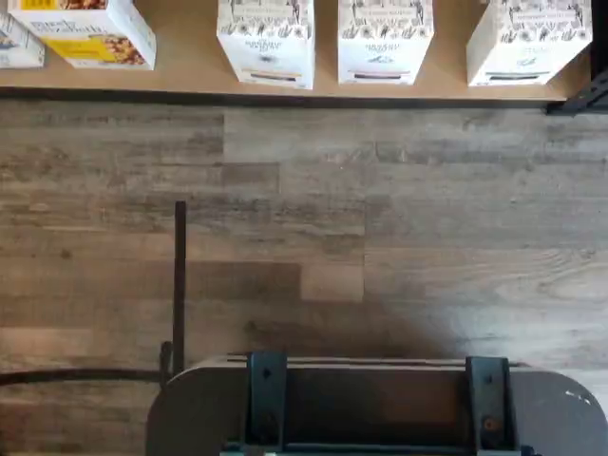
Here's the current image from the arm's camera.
Work out how far the surface at 396,234 is from the camera's viewpoint. (Unit: inches) Roughly is fine. Leave out the unit.
38
In this picture, how far from the camera is the surface at 5,211 (inches)? Roughly is fine. Leave out the unit.
39
Where in the image do you see a dark mount, and how far from the camera (in inches)?
370,409, 24 inches
